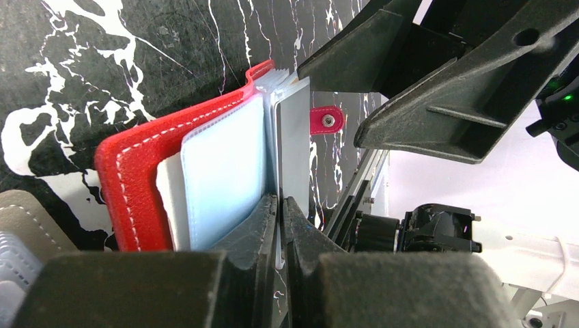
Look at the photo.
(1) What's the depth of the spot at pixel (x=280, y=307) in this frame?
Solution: roughly 9.7 in
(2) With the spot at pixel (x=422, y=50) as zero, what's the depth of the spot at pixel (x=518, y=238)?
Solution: roughly 5.9 in
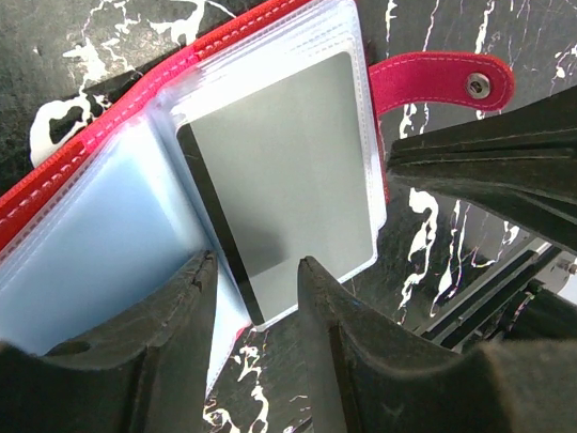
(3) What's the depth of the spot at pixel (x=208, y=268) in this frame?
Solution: roughly 5.1 in
